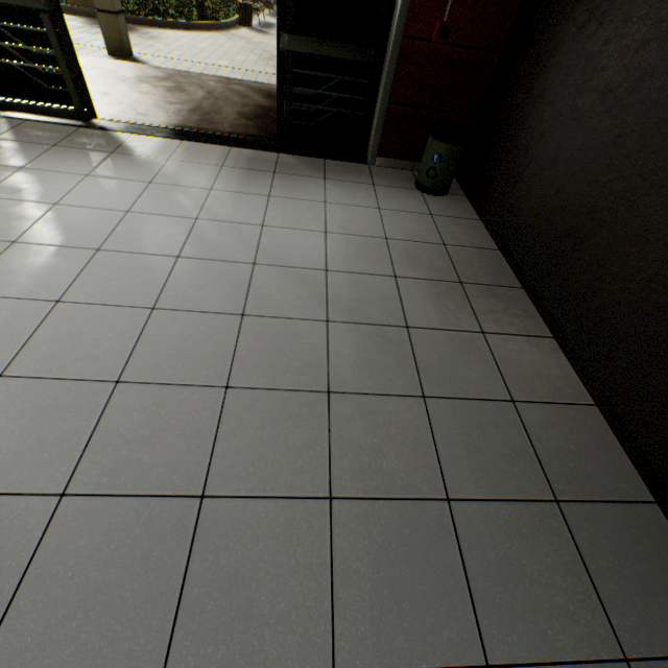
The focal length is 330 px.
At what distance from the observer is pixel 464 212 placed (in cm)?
327

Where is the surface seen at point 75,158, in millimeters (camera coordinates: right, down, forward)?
(-2299, -1565, 2973)

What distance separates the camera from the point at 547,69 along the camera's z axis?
2.58 metres

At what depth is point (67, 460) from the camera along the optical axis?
1.32 meters

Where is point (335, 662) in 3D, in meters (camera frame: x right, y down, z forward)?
(0.00, 1.02, 1.04)

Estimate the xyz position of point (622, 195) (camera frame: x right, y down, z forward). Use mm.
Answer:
(1640, -786, 1897)

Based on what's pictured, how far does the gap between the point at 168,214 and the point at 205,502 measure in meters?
2.17

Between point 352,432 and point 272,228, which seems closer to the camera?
point 352,432

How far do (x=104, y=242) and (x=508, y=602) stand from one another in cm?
288

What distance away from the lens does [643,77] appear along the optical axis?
182cm

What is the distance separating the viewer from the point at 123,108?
153 inches

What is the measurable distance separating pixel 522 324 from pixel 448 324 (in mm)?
541

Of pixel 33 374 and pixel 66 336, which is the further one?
pixel 66 336

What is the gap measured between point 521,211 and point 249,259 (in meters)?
2.24

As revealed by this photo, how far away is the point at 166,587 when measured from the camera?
110 cm

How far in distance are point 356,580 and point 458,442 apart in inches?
29.7

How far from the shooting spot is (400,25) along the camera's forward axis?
9.46 ft

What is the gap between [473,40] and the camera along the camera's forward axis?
9.80 ft

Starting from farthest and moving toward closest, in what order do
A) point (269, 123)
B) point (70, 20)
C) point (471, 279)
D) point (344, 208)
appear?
1. point (70, 20)
2. point (269, 123)
3. point (344, 208)
4. point (471, 279)

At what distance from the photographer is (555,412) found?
1790 millimetres

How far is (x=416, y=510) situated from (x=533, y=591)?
48cm

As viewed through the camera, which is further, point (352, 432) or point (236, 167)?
point (236, 167)

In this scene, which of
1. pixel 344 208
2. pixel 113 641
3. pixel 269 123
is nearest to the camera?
pixel 113 641
